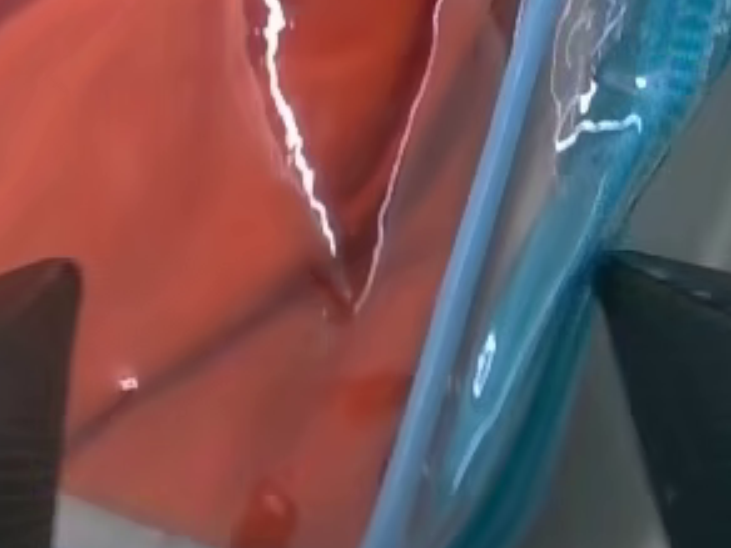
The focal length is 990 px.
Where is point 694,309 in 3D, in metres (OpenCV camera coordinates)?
(0.027, 0.003, 0.086)

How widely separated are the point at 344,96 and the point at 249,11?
2.1 cm

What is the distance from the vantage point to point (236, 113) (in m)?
0.135

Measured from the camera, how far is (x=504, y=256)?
0.106m

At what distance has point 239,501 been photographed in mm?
127

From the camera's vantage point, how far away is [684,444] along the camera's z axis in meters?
0.087

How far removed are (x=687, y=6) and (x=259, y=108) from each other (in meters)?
0.055

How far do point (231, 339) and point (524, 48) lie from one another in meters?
0.053

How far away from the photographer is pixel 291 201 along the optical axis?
12.9 centimetres

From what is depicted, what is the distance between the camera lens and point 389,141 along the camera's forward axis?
0.126 m

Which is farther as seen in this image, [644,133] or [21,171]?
[21,171]

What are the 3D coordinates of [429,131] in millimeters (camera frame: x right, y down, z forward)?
(8, -18, 125)

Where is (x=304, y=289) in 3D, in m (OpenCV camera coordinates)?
(-0.008, 0.002, 0.128)

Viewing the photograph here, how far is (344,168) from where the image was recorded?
0.127m

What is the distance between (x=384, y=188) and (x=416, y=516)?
4.1 cm

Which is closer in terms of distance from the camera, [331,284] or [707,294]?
[707,294]

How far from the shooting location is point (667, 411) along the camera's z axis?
0.090m

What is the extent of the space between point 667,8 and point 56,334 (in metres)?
0.073

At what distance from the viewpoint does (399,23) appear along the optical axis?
0.126 m
